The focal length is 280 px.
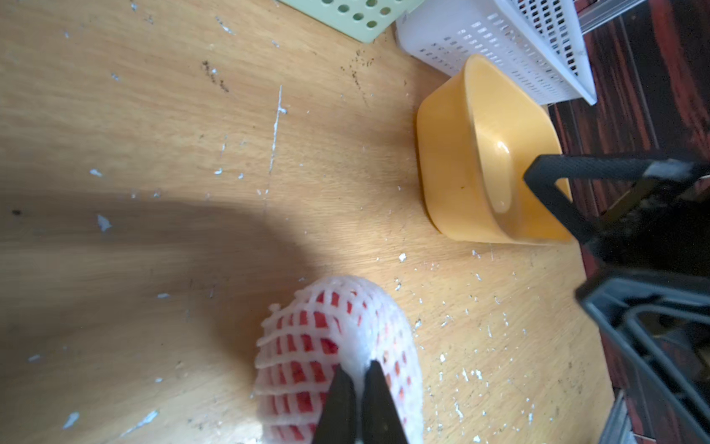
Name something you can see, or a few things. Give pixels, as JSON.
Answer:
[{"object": "foam net", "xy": [354, 309]}]

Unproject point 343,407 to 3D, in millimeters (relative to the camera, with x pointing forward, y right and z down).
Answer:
(73, -3, 44)

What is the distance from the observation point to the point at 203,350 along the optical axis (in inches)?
5.49

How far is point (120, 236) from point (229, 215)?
0.048 m

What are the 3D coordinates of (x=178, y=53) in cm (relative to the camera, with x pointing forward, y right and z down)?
(15.2, -9.6, -8.6)

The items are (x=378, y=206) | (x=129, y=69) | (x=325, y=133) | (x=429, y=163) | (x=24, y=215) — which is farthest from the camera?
(x=429, y=163)

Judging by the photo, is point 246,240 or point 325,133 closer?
point 246,240

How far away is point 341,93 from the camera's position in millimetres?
227

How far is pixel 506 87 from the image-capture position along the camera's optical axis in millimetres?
291

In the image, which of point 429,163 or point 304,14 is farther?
point 429,163

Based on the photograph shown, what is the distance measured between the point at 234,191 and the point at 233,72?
0.070 meters

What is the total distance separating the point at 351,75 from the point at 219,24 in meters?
0.105

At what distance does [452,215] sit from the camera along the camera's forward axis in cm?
24.5

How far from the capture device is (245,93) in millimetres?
173

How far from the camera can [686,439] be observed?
53.2 cm

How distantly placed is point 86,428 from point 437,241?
25.8cm

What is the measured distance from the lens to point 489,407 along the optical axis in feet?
0.951

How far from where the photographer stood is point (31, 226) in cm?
10.8
